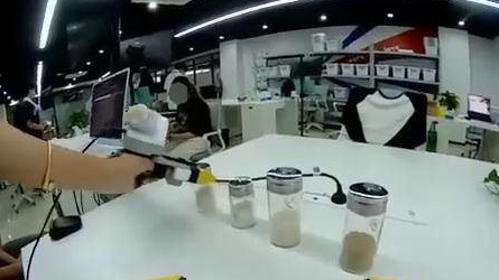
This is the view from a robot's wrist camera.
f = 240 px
Find the distance between the potted plant near [447, 99] and the camera.
A. 48.2 inches
B. 88.2 inches
Answer: B.
the seasoning bottle near [283, 179] how wide
A. 2.0 inches
B. 3.4 inches
Answer: A.
Measure longest side of the seasoning bottle near [283, 179].
A. 2.9 inches
B. 5.1 inches
C. 8.9 inches
Answer: B.
